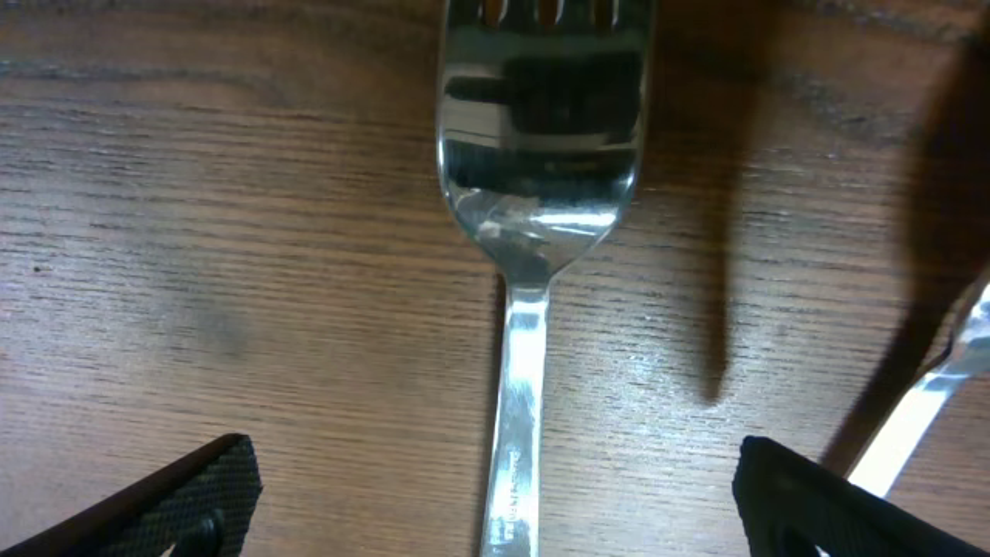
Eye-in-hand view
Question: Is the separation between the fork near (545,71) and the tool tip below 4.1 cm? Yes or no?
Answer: No

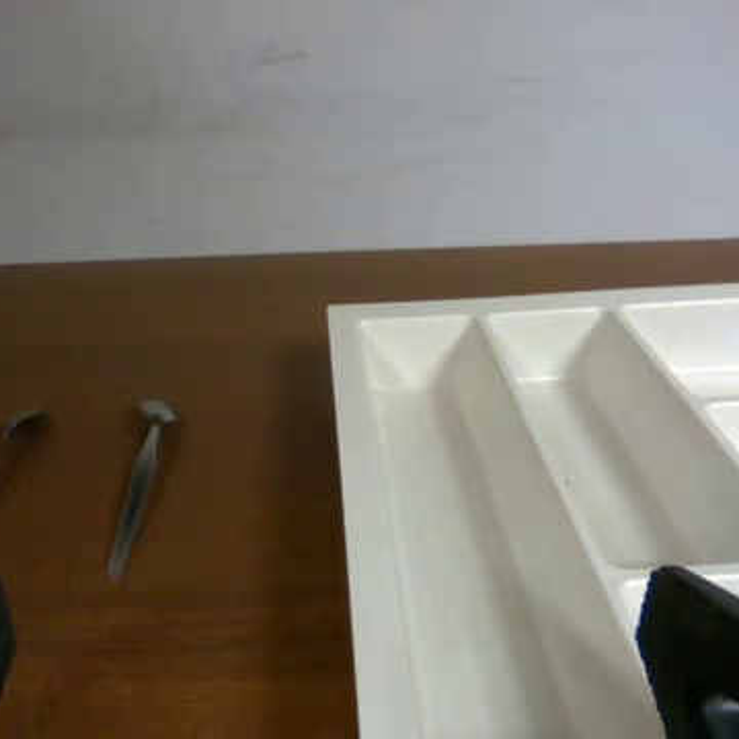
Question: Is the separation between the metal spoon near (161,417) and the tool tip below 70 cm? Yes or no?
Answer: Yes

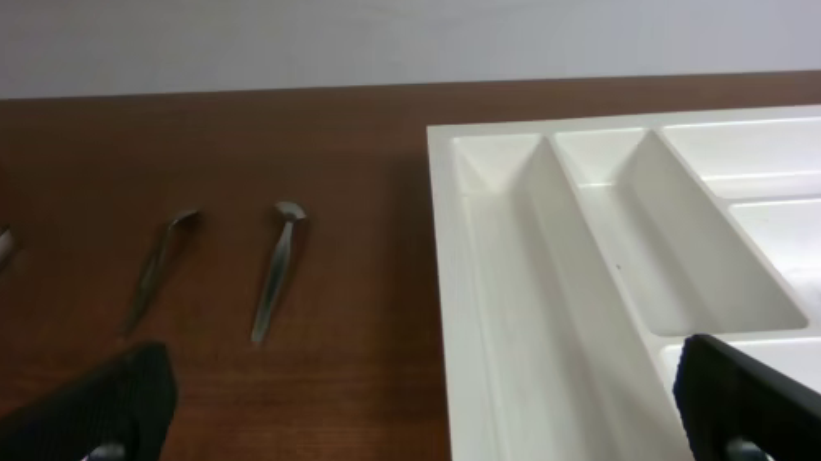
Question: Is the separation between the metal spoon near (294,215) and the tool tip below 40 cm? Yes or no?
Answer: Yes

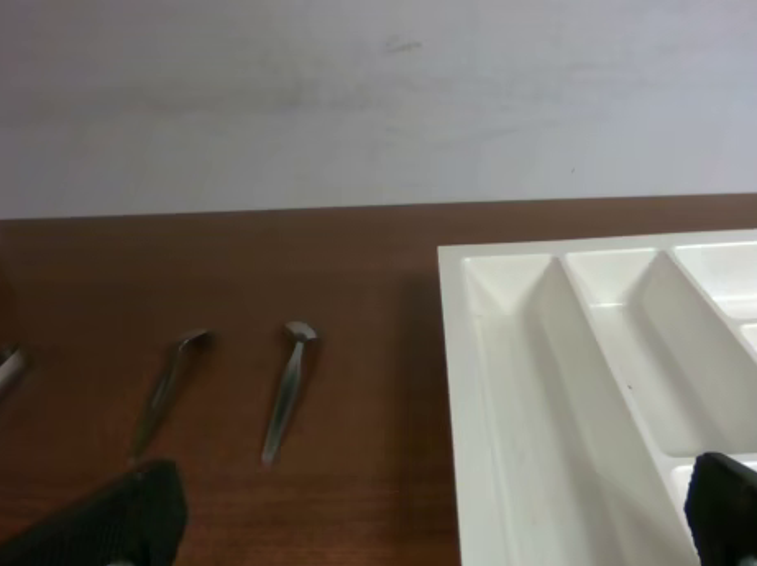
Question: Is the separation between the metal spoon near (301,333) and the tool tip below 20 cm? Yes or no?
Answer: No

